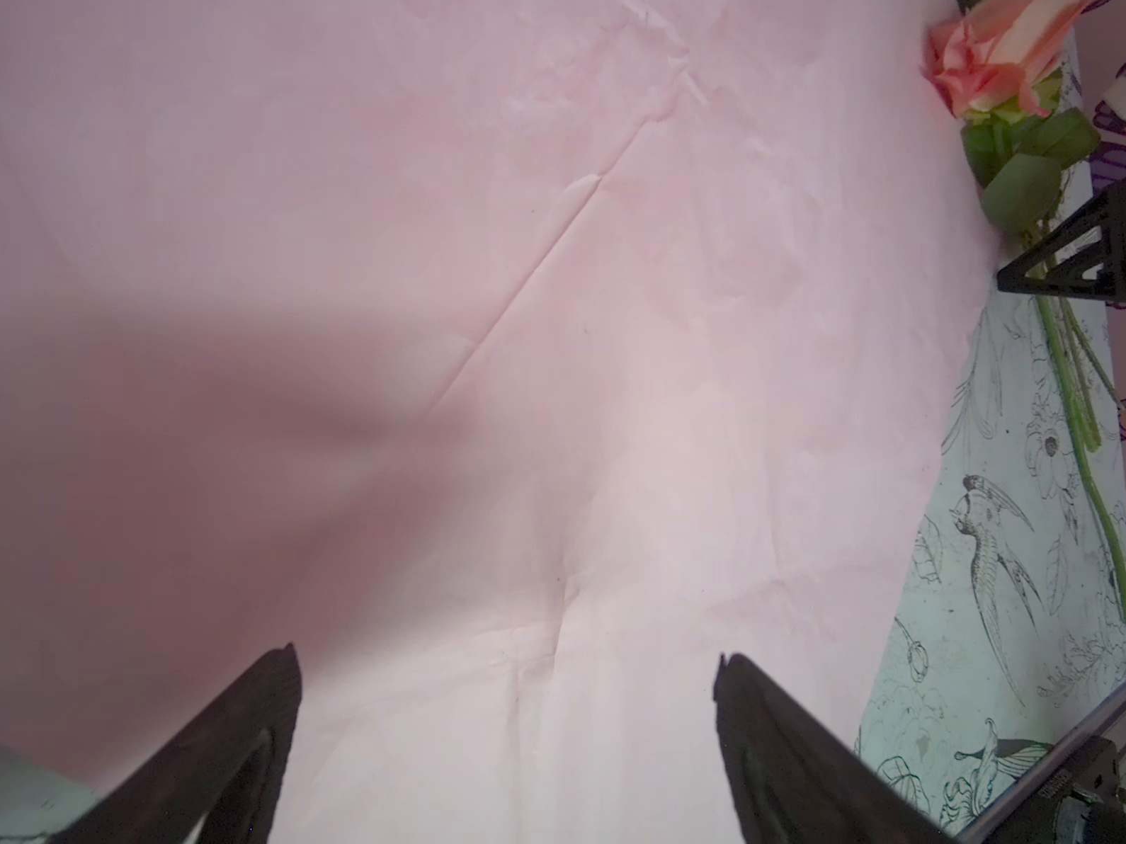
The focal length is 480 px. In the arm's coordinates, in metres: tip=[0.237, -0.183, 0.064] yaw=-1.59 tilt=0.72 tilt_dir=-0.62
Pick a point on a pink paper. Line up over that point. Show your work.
Pink paper: at (514, 289)
Going straight down, the gripper lands at: (415, 610)
Offset right in the image ≈ 0.032 m
Offset up in the image ≈ 0.097 m
Image right, in the arm's axes = (cos(yaw), sin(yaw)) = (cos(-1.59), sin(-1.59)) = (-0.019, -1.000)
Image up, in the arm's axes = (-sin(yaw), cos(yaw)) = (1.000, -0.019)
Move = offset right · image right + offset up · image up = 0.032 · (-0.019, -1.000) + 0.097 · (1.000, -0.019) = (0.096, -0.034) m
New position = tip + move = (0.237, -0.183) + (0.096, -0.034) = (0.333, -0.217) m
Length of the move = √(0.096² + (-0.034)²) = 0.102 m
Lined up before moving (within 0.02 m)? 0.102 ≥ 0.02, so no
